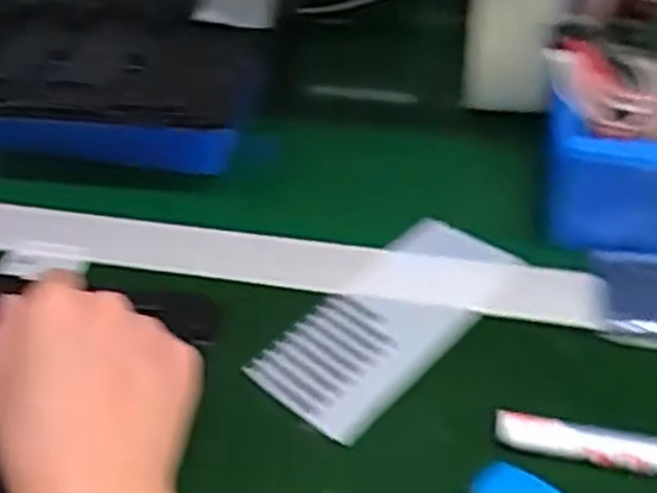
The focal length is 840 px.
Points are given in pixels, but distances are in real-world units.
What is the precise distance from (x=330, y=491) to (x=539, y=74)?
0.982ft

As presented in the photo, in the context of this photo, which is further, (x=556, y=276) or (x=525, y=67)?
(x=525, y=67)

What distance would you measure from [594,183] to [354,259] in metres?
0.141

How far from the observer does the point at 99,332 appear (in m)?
0.346

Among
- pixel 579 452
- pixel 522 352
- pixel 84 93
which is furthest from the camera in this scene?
pixel 84 93

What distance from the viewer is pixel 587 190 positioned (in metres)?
0.473

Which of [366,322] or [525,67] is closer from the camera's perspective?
[366,322]

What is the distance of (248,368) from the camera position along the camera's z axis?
0.446 meters

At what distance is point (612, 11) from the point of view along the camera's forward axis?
59.5 centimetres

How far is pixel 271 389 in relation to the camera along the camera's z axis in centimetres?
44.1

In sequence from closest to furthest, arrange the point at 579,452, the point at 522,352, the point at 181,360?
the point at 181,360
the point at 579,452
the point at 522,352

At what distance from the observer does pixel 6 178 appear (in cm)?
54.9

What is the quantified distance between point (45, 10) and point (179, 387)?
0.363 meters

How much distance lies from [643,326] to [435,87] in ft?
1.355

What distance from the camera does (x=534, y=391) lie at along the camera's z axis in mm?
425

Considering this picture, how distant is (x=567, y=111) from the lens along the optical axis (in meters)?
0.491

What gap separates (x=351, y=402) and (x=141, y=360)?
127 millimetres

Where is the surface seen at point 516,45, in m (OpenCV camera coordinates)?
(0.116, -0.125, 0.528)

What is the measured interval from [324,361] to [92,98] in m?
0.222

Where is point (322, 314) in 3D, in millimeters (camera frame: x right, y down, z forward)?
(-4, 38, 474)

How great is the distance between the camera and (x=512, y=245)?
1.705 feet

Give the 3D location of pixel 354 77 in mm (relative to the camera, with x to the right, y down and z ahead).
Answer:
(25, -162, 803)

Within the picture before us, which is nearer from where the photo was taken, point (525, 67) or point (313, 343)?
point (313, 343)
